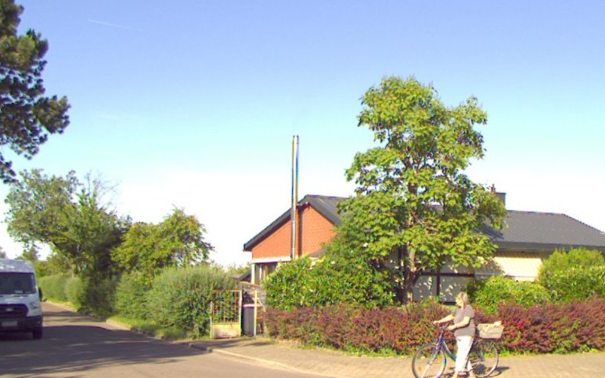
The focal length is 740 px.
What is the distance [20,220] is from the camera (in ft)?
179

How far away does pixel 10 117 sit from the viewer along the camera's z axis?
3030 centimetres

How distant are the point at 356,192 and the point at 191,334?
7026 millimetres

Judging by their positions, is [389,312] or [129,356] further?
[389,312]

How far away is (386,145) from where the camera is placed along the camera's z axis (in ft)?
78.9

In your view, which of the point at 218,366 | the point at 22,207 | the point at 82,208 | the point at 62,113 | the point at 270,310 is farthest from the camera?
the point at 22,207

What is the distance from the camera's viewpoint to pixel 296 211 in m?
29.5

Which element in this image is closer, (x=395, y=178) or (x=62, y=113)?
(x=395, y=178)

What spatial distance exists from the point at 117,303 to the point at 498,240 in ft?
57.7

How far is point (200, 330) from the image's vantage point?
24.2m

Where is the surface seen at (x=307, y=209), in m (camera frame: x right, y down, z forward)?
(0.18, 0.77, 28.41)

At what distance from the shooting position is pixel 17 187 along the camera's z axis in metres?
54.0

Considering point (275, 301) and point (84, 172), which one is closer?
point (275, 301)

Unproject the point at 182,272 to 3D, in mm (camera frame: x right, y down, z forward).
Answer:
(-3968, 2666, 24413)

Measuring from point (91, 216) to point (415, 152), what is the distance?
95.7ft

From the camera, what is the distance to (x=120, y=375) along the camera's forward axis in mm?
11786

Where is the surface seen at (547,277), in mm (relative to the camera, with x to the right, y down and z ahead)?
(7721, 2685, 23148)

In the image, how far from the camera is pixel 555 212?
107ft

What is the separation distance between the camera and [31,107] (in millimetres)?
29361

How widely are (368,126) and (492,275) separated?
21.9ft

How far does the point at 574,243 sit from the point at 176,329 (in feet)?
46.7

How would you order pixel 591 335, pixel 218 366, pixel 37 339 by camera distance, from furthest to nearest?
pixel 37 339, pixel 591 335, pixel 218 366

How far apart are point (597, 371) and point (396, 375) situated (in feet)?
12.5
